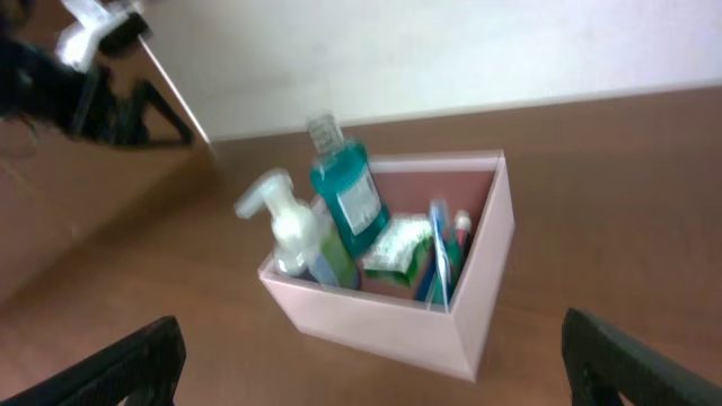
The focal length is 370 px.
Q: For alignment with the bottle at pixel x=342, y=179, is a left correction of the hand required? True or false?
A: true
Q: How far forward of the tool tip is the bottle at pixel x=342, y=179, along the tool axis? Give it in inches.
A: 11.9
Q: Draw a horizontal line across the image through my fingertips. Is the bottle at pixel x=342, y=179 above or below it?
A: above
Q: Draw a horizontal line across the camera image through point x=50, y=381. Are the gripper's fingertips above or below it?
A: above
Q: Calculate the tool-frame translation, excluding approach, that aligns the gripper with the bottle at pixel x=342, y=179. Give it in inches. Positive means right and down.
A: [-0.7, 2.9]
